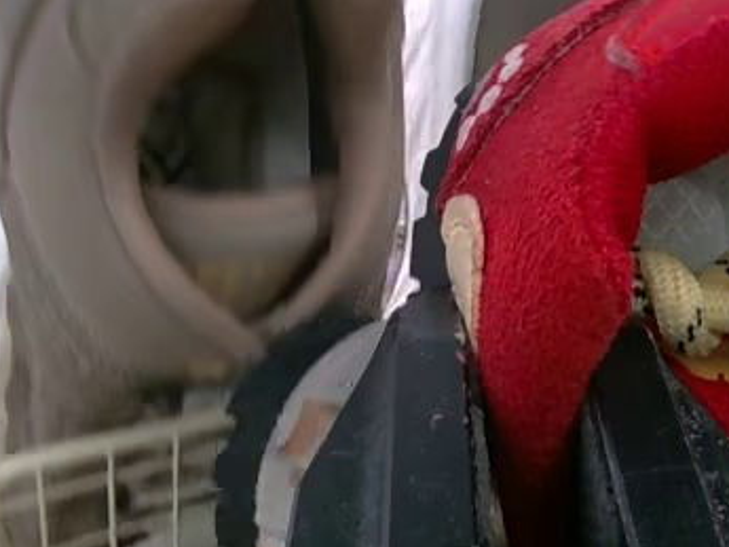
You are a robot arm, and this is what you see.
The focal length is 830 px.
sensor-to-point (474, 288) distance (millimeters) = 73
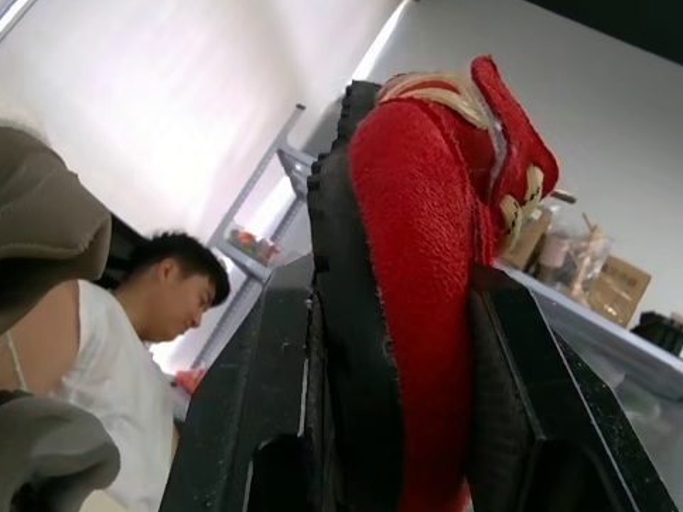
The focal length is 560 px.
sensor-to-point (429, 399) distance (millimeters) = 76
